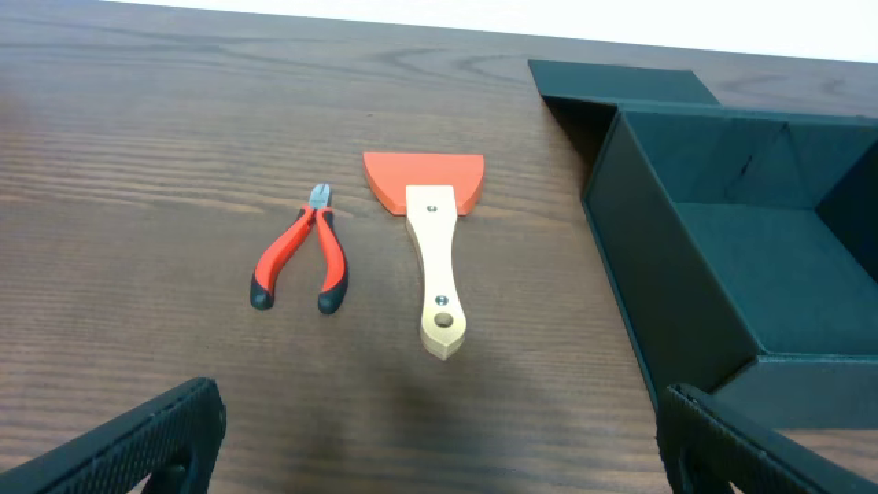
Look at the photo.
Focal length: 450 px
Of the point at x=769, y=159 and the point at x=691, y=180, the point at x=769, y=159 is higher.
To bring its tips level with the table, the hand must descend 12.8 cm.
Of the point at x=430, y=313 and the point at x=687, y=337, the point at x=430, y=313 is lower.
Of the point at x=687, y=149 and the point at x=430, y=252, the point at x=430, y=252 is lower.
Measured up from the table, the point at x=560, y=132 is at 0.0 cm.
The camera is 22.1 cm above the table.
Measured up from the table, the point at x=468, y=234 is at 0.0 cm.
